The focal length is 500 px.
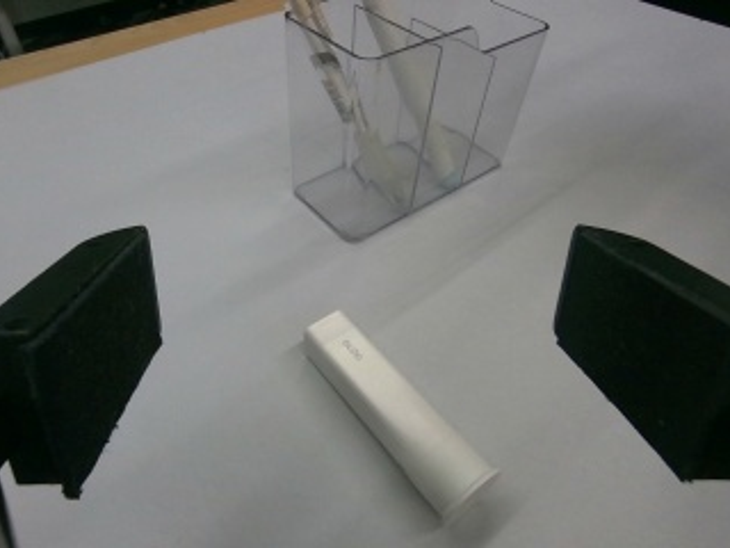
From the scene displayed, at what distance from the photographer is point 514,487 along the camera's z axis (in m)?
0.19

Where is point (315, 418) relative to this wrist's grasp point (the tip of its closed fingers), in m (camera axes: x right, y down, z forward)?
(-0.021, 0.057, 0.090)

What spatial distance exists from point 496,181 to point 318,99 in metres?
0.14

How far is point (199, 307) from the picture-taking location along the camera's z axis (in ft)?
0.77

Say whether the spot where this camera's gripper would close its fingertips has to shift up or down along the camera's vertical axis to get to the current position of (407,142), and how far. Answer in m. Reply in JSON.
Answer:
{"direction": "up", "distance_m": 0.065}

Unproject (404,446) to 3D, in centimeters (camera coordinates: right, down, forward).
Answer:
(1.4, 6.2, 17.9)

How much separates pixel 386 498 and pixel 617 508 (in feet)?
0.28

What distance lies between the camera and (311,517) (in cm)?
17.7

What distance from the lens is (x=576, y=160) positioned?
1.099ft

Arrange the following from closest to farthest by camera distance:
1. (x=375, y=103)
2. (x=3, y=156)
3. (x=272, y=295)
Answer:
1. (x=375, y=103)
2. (x=272, y=295)
3. (x=3, y=156)

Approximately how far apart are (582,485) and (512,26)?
22.9 cm

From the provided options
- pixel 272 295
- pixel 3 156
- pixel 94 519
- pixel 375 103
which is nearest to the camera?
pixel 94 519

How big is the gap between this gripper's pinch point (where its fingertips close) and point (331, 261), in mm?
151

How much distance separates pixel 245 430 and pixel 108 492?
54 millimetres

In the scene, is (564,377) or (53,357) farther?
(564,377)

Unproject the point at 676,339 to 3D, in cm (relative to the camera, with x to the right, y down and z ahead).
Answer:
(4.5, 0.9, 7.5)

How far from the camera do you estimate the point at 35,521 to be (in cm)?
16.7

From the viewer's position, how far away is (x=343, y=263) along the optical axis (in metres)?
0.26

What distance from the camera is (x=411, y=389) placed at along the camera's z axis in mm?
191

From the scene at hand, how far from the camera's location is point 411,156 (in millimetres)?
252

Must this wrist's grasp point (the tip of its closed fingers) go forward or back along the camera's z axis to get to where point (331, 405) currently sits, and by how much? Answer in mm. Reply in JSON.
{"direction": "forward", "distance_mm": 95}

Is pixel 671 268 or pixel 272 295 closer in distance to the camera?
pixel 671 268

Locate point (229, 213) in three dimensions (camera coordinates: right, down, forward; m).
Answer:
(-0.079, -0.035, 0.281)

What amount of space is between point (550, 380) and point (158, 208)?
0.738ft

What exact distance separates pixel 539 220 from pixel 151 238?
219 mm

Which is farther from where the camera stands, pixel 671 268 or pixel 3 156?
pixel 3 156

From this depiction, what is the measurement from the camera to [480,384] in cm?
21.9
